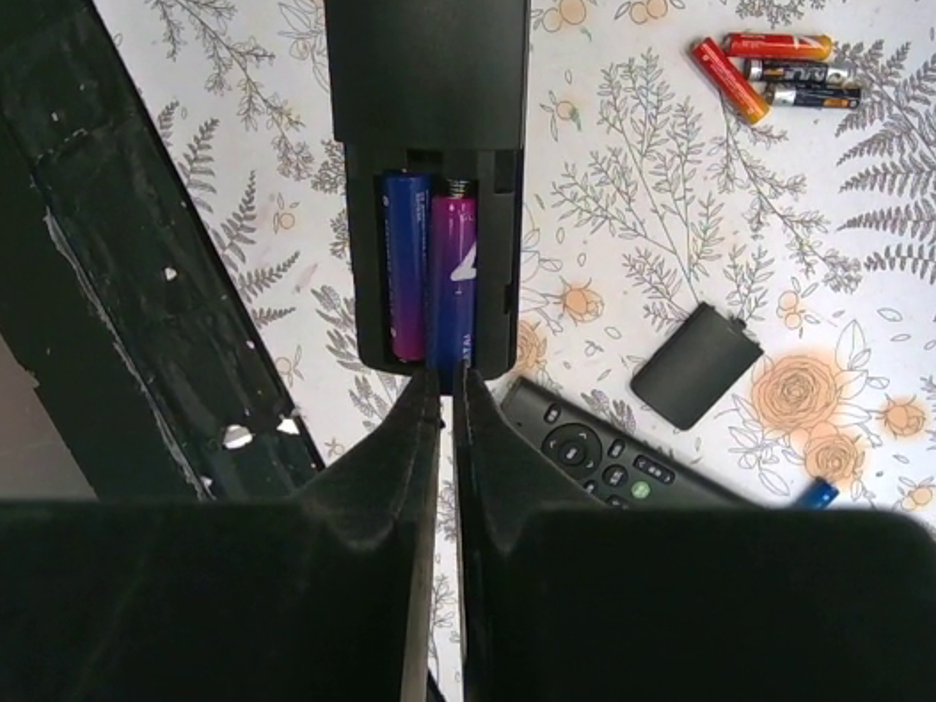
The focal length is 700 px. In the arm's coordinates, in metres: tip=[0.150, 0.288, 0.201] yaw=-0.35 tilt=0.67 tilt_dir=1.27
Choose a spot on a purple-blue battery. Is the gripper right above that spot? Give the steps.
Purple-blue battery: pixel (404, 191)
Going straight down, the gripper lands at: (447, 377)
Error right in the image ≈ -0.009 m
Error up in the image ≈ 0.040 m
Image right, in the arm's axes = (cos(yaw), sin(yaw)) = (cos(-0.35), sin(-0.35)) = (0.939, -0.343)
Image up, in the arm's axes = (-sin(yaw), cos(yaw)) = (0.343, 0.939)
Move = error right · image right + error up · image up = -0.009 · (0.939, -0.343) + 0.040 · (0.343, 0.939) = (0.005, 0.041) m
Target = tip + move = (0.150, 0.288) + (0.005, 0.041) = (0.155, 0.329) m
Length of the move = √(0.005² + 0.041²) = 0.041 m
Lined up (within 0.02 m)? 0.041 ≥ 0.02, so no
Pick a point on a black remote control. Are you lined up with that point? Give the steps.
Black remote control: pixel (624, 471)
Going straight down, the gripper lands at: (447, 377)
Error right in the image ≈ 0.078 m
Error up in the image ≈ -0.105 m
Image right, in the arm's axes = (cos(yaw), sin(yaw)) = (cos(-0.35), sin(-0.35)) = (0.939, -0.343)
Image up, in the arm's axes = (-sin(yaw), cos(yaw)) = (0.343, 0.939)
Move = error right · image right + error up · image up = 0.078 · (0.939, -0.343) + (-0.105) · (0.343, 0.939) = (0.037, -0.125) m
Target = tip + move = (0.150, 0.288) + (0.037, -0.125) = (0.187, 0.163) m
Length of the move = √(0.037² + (-0.125)²) = 0.130 m
Lined up (within 0.02 m)? 0.130 ≥ 0.02, so no
